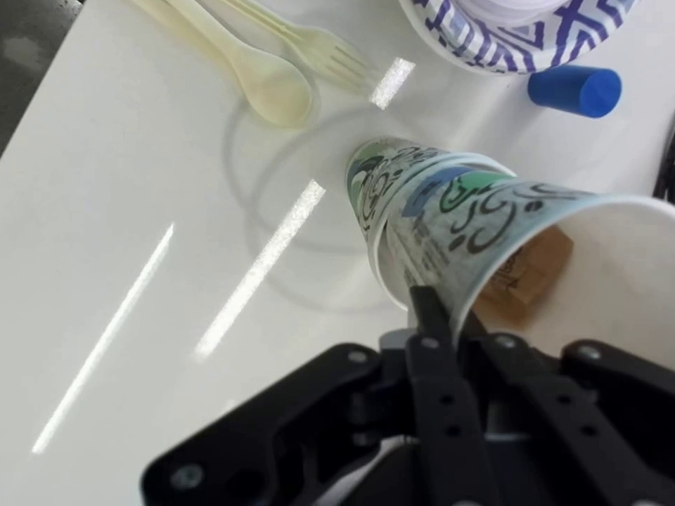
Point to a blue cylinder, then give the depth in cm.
<574, 90>, 31.6 centimetres
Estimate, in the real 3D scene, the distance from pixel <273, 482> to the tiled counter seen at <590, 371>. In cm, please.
Not in view
